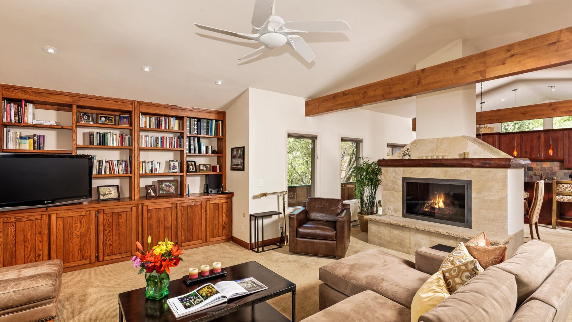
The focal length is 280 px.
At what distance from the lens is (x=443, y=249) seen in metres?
2.75

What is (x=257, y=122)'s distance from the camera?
4.62 m

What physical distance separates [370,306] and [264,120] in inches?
136

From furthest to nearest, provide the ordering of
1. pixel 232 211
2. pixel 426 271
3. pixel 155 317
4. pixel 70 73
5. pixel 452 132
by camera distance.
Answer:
pixel 232 211 → pixel 452 132 → pixel 70 73 → pixel 426 271 → pixel 155 317

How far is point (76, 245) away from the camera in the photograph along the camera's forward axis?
3699mm

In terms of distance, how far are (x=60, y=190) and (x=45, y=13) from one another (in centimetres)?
215

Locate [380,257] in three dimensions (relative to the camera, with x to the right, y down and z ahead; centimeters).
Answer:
(90, 92, 266)

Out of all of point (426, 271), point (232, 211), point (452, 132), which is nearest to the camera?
point (426, 271)

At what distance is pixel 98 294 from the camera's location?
9.95ft

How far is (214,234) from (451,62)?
4.29 meters

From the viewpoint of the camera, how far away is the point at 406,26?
11.1ft

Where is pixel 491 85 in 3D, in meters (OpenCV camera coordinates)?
(4.10, -1.50, 5.57)

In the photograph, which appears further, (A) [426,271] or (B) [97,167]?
(B) [97,167]

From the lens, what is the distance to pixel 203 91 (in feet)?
14.4

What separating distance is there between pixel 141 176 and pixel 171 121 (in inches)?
40.1

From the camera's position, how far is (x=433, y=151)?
430 centimetres

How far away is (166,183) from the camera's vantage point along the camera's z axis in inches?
182

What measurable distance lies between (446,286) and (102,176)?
4.52 meters

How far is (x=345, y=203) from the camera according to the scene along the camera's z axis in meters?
5.36

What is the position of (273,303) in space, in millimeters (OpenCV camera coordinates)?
(-129, 1408, 2771)

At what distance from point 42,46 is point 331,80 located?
3.73 metres

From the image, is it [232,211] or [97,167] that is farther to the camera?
[232,211]

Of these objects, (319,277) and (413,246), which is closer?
(319,277)
